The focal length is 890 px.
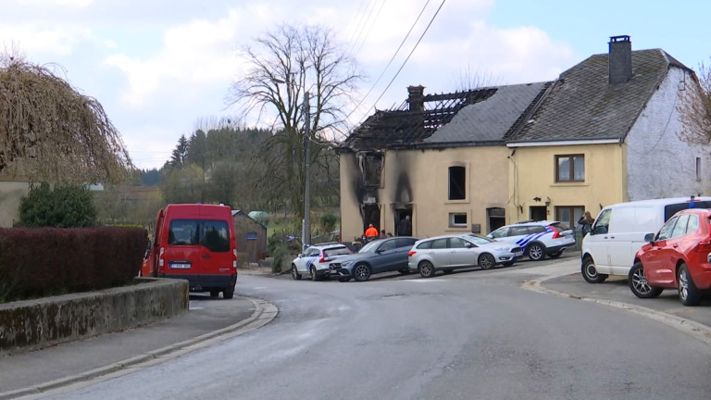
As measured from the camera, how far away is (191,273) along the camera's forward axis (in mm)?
22219

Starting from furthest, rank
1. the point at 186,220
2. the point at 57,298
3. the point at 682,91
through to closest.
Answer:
1. the point at 682,91
2. the point at 186,220
3. the point at 57,298

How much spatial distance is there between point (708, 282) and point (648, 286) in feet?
10.0

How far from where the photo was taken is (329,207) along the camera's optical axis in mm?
62812

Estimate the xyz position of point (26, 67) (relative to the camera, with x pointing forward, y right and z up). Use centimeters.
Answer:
(1590, -589, 238)

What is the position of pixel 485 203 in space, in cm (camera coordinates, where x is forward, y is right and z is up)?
(4459, 653, -16)

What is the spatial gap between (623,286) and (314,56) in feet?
128

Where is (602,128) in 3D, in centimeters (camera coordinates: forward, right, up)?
(4056, 1126, 328)

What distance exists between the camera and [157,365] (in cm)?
1144

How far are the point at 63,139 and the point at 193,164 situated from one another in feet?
171

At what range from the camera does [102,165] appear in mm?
16875

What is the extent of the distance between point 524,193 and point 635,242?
22824 mm

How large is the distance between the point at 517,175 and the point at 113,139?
94.9 feet

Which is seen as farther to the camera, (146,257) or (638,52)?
(638,52)

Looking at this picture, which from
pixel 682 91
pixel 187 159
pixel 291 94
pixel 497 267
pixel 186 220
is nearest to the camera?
pixel 186 220

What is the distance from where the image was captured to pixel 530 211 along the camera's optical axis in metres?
42.8

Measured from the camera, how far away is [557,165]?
138 feet

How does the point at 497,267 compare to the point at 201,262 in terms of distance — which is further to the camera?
the point at 497,267

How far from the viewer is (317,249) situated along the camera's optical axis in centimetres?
3725

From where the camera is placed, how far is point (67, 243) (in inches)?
540

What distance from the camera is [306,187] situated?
40.7 m

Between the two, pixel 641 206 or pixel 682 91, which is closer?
pixel 641 206

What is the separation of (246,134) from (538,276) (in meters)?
45.5
